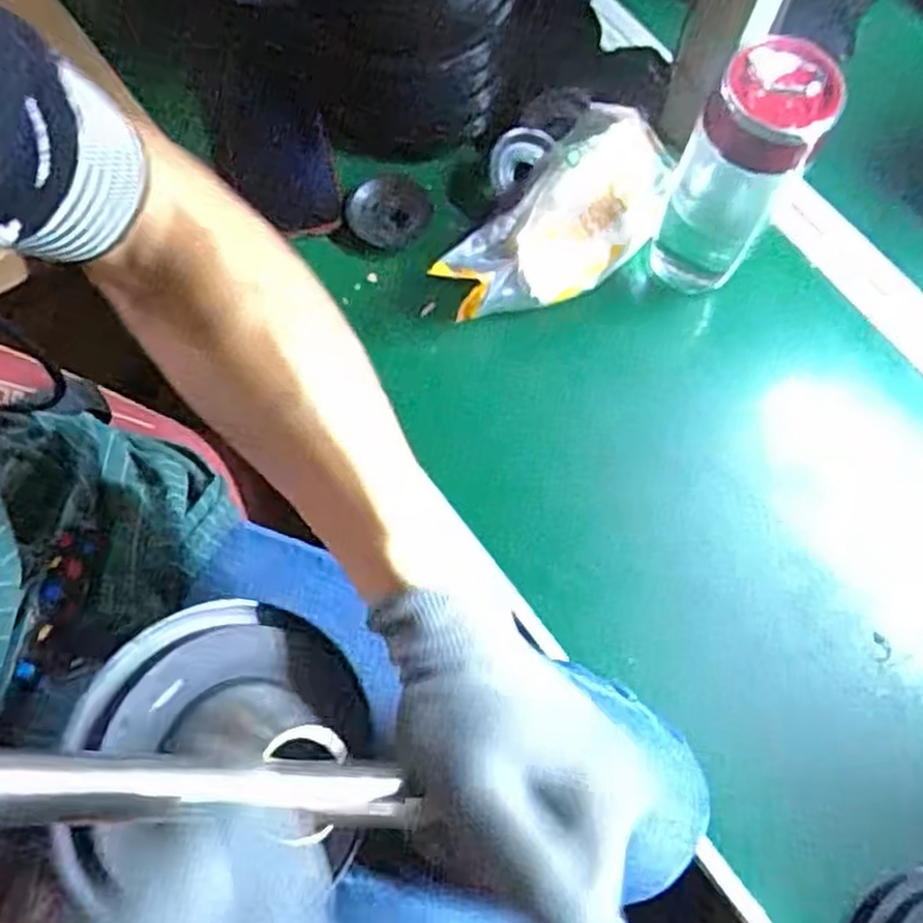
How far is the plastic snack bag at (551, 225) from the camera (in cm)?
57.0
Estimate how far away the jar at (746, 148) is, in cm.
50.6
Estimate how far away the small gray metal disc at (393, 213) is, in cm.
59.1
